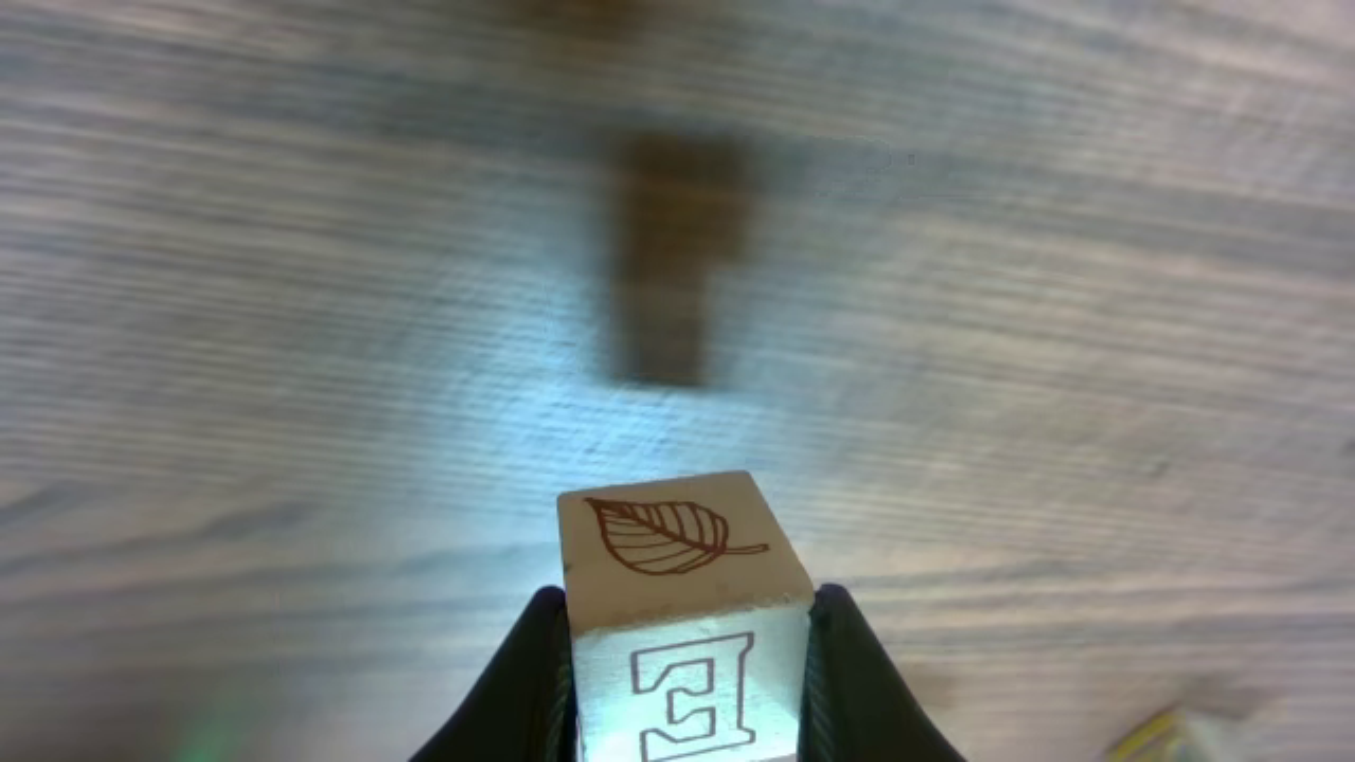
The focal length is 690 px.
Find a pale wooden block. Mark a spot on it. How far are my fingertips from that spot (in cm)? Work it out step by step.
Where the fingertips would meet: pixel (673, 626), depth ≈ 9.5 cm
Pale wooden block: pixel (689, 589), depth ≈ 8.4 cm
Forward = object depth - fingertip depth = 8.4 - 9.5 = -1.1 cm
Right of the fingertips ≈ 0.2 cm
Down from the fingertips ≈ -0.8 cm
Straight-line distance = √(forward² + right² + down²) = √((-1.1)² + 0.2² + (-0.8)²) = 1.4 cm
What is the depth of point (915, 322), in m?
0.13
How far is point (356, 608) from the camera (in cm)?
16.8
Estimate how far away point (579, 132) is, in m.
0.11
